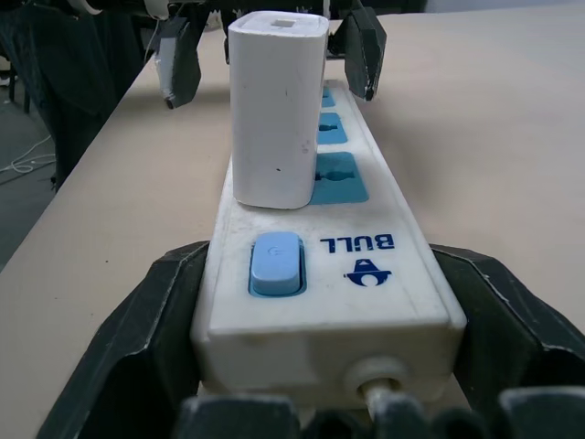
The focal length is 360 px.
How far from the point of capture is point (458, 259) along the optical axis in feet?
0.257

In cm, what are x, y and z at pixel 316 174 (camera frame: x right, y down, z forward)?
(0.9, -1.4, 11.6)

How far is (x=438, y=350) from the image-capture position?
0.070 m

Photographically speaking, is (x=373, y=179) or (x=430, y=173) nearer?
(x=373, y=179)

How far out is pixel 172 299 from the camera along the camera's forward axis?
0.220 ft

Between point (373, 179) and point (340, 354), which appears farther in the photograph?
point (373, 179)

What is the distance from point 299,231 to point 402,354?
1.46 inches

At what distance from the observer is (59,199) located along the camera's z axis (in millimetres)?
180

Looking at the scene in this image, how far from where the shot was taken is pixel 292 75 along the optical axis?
8.1 centimetres

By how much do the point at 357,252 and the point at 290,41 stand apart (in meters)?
0.049

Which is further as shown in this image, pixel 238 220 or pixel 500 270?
pixel 238 220

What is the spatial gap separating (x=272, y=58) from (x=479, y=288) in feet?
0.211

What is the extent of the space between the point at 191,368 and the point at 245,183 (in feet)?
0.153

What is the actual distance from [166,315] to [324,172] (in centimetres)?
7.0

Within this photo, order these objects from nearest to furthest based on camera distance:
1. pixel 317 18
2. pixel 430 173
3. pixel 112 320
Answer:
1. pixel 112 320
2. pixel 317 18
3. pixel 430 173

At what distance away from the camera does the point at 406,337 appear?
69 millimetres

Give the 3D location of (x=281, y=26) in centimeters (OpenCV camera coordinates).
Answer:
(-0.2, -4.5, 8.4)

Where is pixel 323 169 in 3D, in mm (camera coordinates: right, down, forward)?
(12, -16, 118)

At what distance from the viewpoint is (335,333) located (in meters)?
0.069

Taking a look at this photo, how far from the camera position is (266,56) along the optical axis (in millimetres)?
79

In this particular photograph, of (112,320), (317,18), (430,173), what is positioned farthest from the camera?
(430,173)

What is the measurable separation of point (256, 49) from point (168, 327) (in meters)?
0.060

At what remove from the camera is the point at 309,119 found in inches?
3.43
